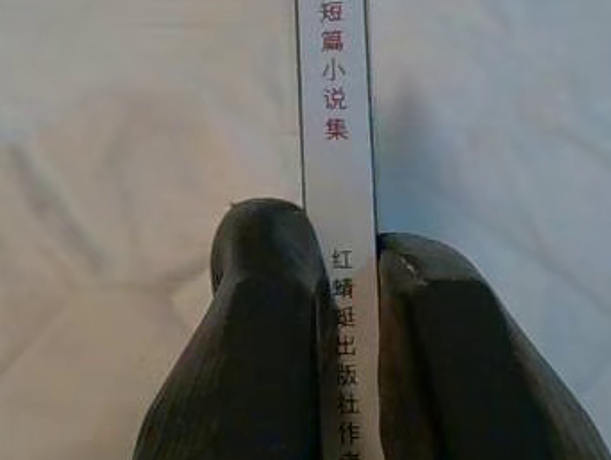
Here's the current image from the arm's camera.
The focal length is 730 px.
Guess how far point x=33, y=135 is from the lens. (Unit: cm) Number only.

31.9

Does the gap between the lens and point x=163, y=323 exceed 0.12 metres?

Yes

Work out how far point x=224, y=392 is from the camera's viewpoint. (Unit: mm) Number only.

64

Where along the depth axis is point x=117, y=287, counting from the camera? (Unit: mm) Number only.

267

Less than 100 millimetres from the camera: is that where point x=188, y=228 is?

No

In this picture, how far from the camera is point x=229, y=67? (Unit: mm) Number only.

343

